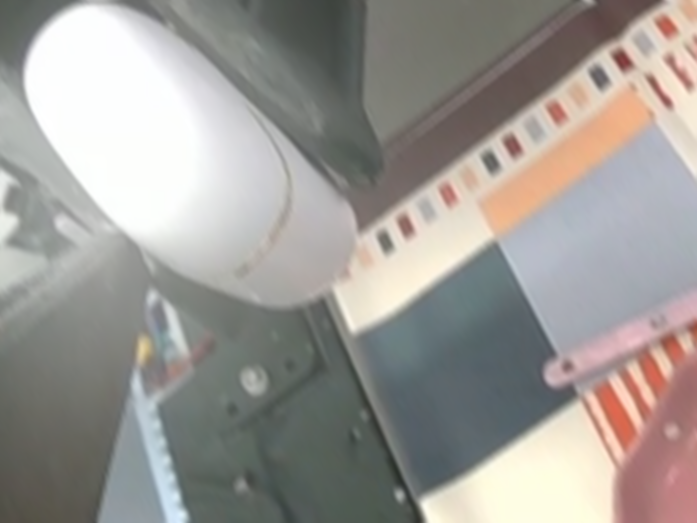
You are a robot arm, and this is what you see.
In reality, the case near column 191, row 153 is 24 mm wide.
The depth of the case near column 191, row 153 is 140 mm.
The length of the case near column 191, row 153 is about 57 mm.
